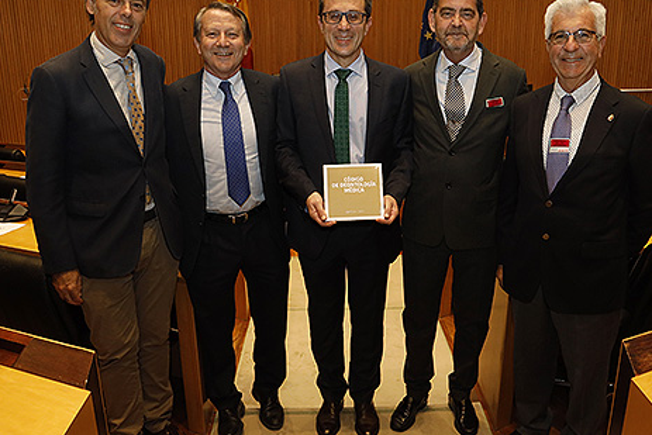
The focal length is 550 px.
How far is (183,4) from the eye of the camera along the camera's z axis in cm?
659

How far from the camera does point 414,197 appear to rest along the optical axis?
2.29 metres

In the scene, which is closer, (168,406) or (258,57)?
(168,406)

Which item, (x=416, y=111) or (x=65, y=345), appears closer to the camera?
(x=65, y=345)

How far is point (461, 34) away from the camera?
2135 millimetres

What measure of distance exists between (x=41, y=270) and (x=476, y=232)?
1635 millimetres

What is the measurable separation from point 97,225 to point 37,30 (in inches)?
243

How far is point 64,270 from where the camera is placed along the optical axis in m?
2.01

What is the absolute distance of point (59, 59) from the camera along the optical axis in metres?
1.96

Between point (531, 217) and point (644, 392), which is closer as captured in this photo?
point (644, 392)

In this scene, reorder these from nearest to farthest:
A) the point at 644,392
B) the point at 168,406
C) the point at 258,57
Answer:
the point at 644,392, the point at 168,406, the point at 258,57

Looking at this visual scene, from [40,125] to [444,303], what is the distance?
2.72 meters

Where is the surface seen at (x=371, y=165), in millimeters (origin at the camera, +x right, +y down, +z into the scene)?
(175, -201, 2131)

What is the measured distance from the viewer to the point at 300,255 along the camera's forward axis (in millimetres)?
2369

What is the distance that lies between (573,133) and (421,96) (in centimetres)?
63

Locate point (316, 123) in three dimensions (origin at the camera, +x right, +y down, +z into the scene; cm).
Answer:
(-4, -38, 224)

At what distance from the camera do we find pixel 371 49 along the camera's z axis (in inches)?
259

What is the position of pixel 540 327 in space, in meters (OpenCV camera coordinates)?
(0.86, 0.44, 2.18)

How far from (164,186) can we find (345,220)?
0.71 metres

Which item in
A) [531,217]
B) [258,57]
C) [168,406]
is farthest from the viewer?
[258,57]

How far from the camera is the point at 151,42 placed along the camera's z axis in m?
6.76

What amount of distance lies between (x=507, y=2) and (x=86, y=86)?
581 cm

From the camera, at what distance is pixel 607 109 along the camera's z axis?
6.00 ft
